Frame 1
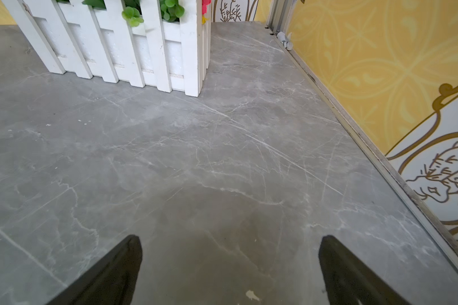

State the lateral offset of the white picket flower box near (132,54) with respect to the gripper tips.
11.5 centimetres left

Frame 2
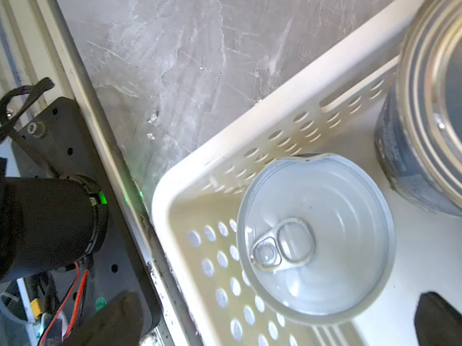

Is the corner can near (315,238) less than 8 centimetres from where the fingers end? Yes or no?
yes

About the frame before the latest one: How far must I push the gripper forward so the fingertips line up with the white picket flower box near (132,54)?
18.1 centimetres

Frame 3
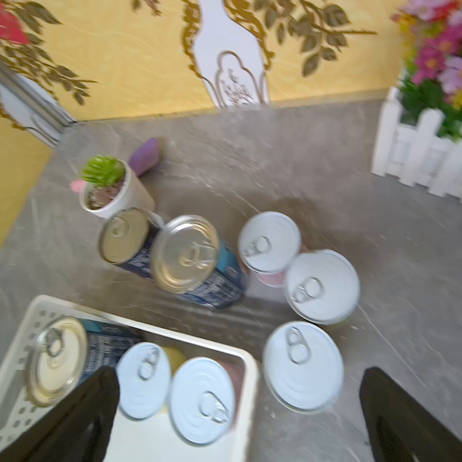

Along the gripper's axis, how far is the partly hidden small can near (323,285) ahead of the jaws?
16.3 centimetres

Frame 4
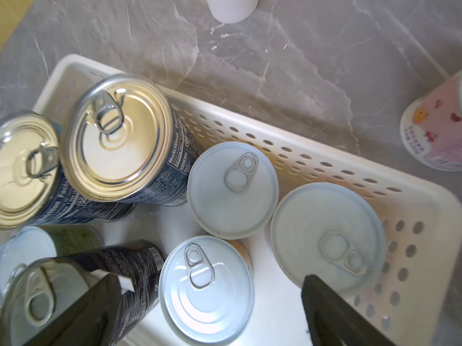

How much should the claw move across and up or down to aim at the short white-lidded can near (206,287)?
0.1 centimetres left / 5.4 centimetres down

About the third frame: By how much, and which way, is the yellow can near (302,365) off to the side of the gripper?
6.7 centimetres right

